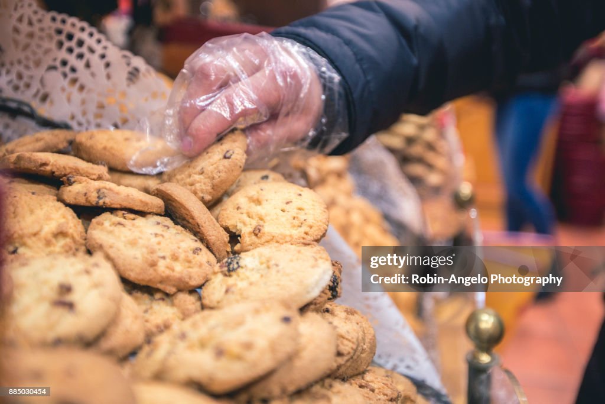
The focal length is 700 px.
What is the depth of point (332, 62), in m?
0.582
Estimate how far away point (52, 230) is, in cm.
42.7
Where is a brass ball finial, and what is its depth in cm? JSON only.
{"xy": [484, 332], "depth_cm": 50.7}
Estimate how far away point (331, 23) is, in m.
0.597
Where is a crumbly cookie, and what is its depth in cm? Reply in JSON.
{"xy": [222, 347], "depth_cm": 36.4}
